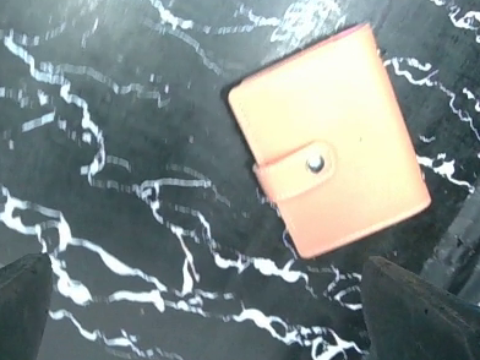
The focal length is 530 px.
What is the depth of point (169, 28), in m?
0.264
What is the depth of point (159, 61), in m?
0.268
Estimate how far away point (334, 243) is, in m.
0.295
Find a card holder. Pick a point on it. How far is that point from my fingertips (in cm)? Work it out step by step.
Where the fingertips would meet: pixel (202, 265), depth ≈ 14.9 cm
Card holder: pixel (316, 110), depth ≈ 27.0 cm
Ahead = object depth − fingertip depth = 27.0 − 14.9 = 12.1 cm
Right of the fingertips ≈ 5.6 cm
Down from the fingertips ≈ -6.4 cm
Distance = √(ahead² + right² + down²) = √(12.1² + 5.6² + (-6.4)²) = 14.8 cm
